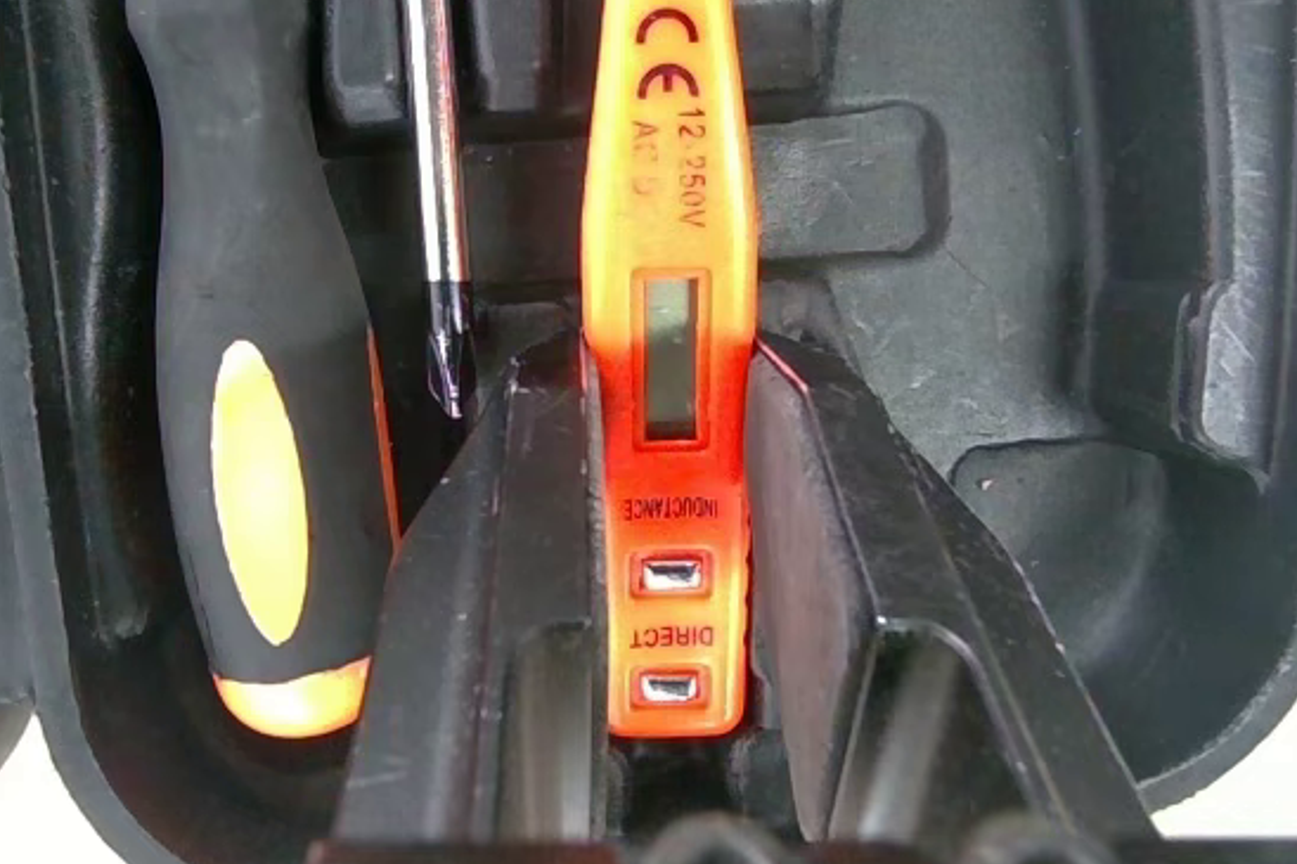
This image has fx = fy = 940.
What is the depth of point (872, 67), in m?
0.115
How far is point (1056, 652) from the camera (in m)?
0.059
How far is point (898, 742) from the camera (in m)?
0.062
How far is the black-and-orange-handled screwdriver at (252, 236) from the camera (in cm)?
9.5
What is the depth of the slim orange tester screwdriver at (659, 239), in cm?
9.0
